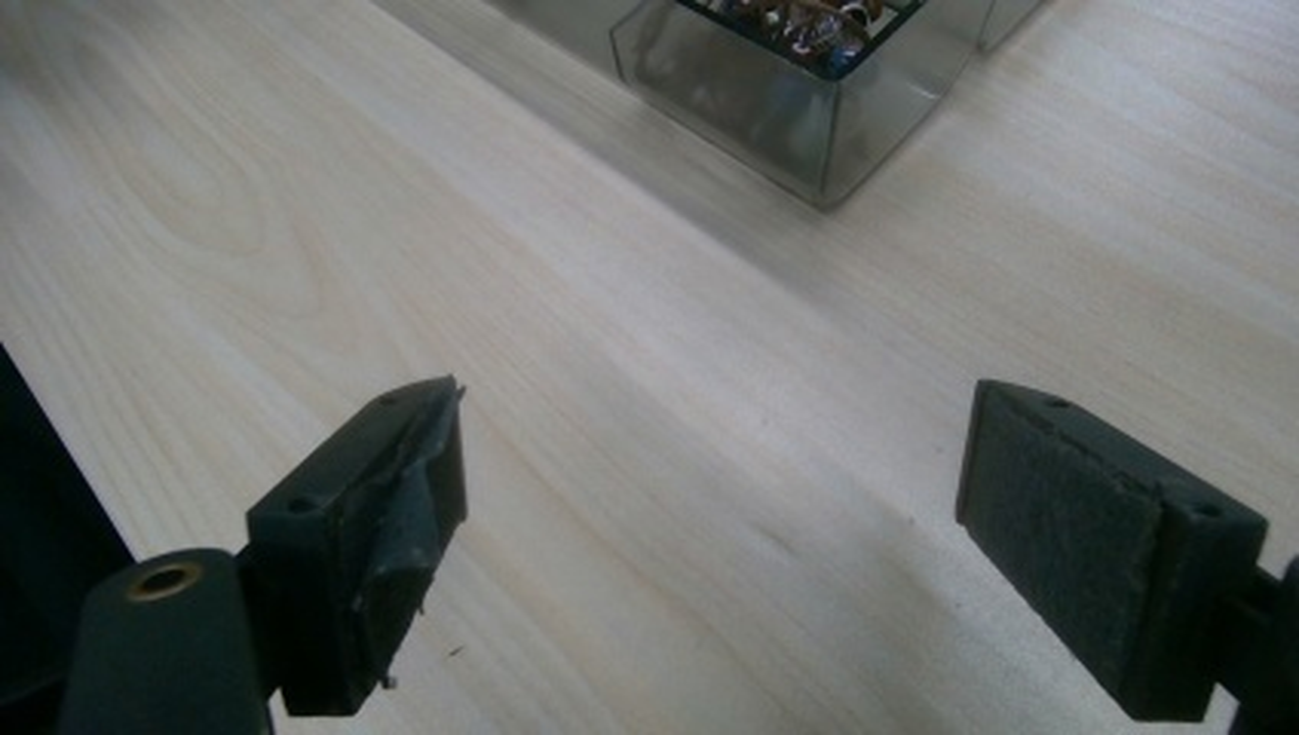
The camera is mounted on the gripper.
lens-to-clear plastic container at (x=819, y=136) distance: 12.8 centimeters.
